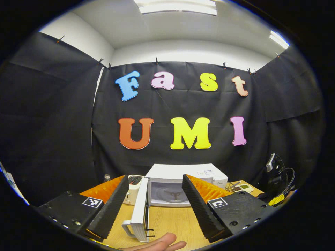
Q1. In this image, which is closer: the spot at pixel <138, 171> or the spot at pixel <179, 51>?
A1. spot at pixel <138, 171>

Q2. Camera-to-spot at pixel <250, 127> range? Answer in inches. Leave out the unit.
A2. 32

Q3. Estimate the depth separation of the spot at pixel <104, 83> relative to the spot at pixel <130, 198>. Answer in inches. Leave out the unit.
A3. 19

